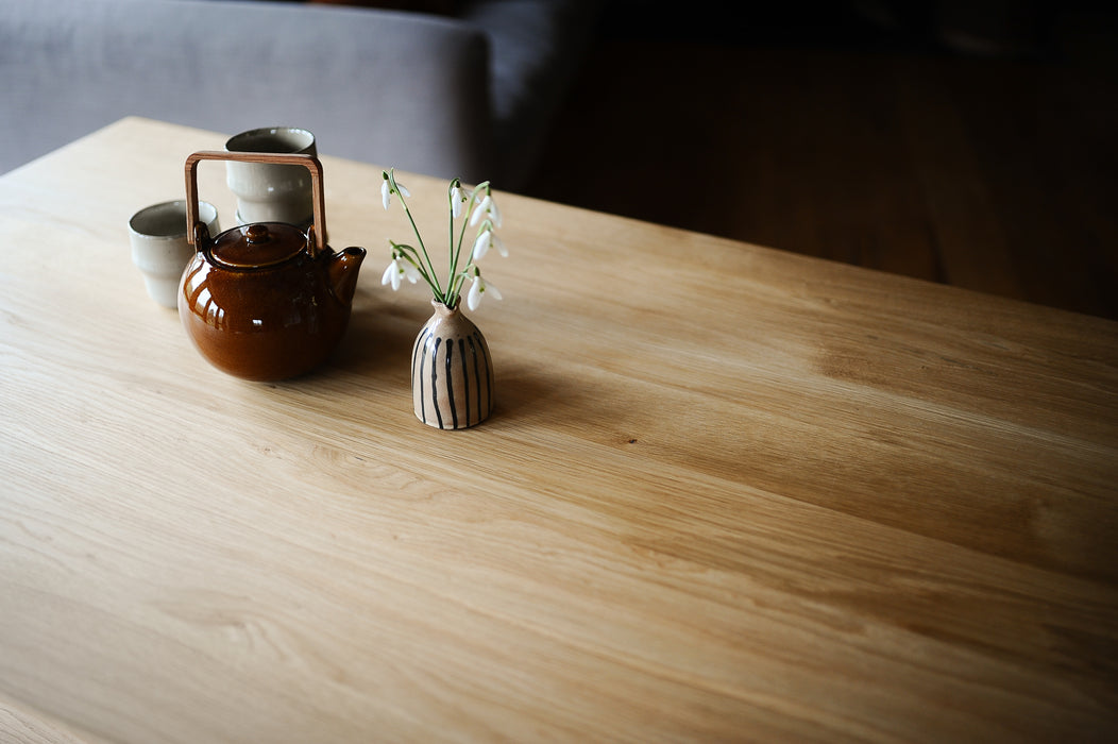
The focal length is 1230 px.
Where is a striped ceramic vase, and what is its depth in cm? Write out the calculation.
Location: (451, 372)
Edges: (444, 304), (456, 427)
Size in pixels = √((456 − 444)² + (427 − 304)²) = 124 px
True size ≈ 9.3 cm
Depth = focal length × true size / size in pixels = 1230 × 9.3 / 124 = 92.2 cm
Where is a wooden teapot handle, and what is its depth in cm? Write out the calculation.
Location: (264, 159)
Edges: (187, 176), (324, 196)
Size in pixels = √((324 − 187)² + (196 − 176)²) = 138 px
True size ≈ 10.8 cm
Depth = focal length × true size / size in pixels = 1230 × 10.8 / 138 = 96.3 cm
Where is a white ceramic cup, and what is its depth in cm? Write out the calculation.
Location: (166, 246)
Edges: (151, 298), (178, 202)
Size in pixels = √((178 − 151)² + (298 − 202)²) = 100 px
True size ≈ 8.5 cm
Depth = focal length × true size / size in pixels = 1230 × 8.5 / 100 = 104.5 cm
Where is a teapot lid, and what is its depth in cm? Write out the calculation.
Location: (257, 246)
Edges: (210, 252), (306, 238)
Size in pixels = √((306 − 210)² + (252 − 238)²) = 97 px
True size ≈ 7.5 cm
Depth = focal length × true size / size in pixels = 1230 × 7.5 / 97 = 95.1 cm
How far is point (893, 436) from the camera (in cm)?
95.7
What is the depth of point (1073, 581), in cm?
84.5
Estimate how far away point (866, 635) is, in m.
0.802
